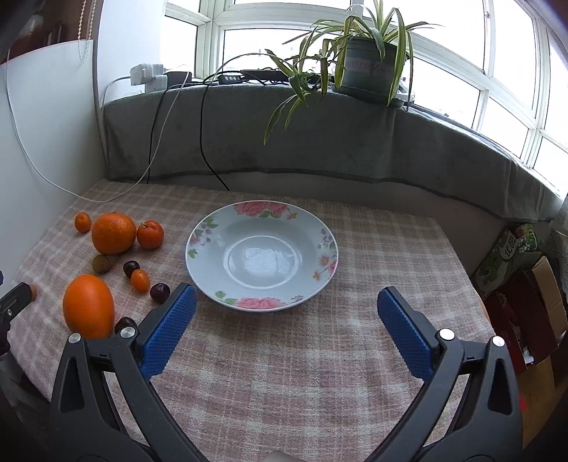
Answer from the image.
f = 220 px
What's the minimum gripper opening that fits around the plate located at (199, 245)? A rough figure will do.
17cm
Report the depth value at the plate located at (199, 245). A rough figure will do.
25cm
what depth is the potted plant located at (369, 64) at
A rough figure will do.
28cm
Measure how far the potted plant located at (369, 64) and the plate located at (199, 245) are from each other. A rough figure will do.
38cm
